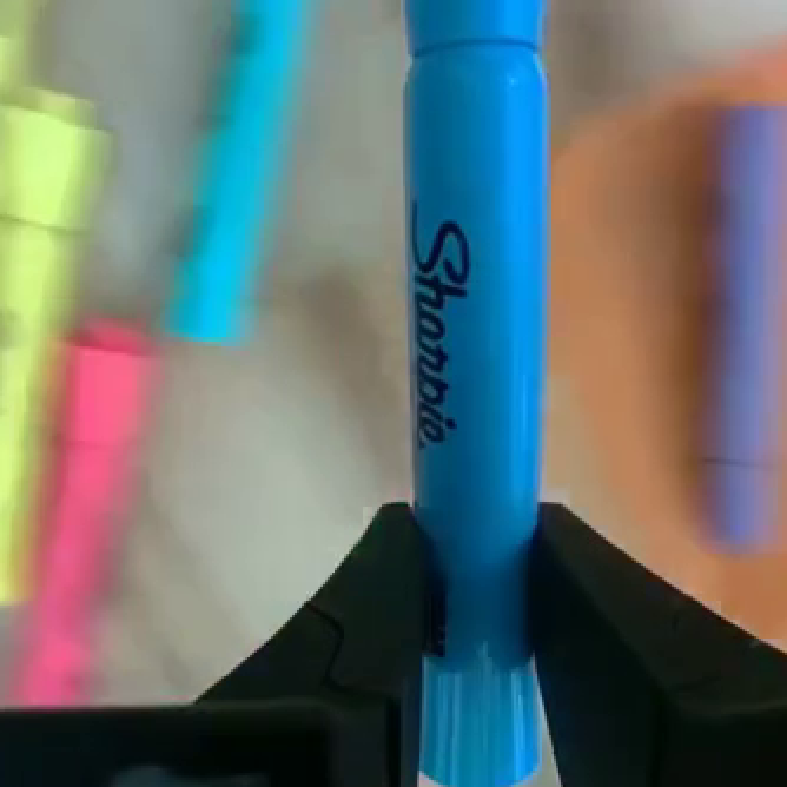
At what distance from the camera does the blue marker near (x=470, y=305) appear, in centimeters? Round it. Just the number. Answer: 9
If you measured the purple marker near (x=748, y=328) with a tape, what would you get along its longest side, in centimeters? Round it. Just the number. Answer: 13
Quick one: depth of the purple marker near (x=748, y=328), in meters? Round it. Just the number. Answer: 0.22
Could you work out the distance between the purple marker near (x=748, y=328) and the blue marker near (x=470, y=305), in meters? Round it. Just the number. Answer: 0.16
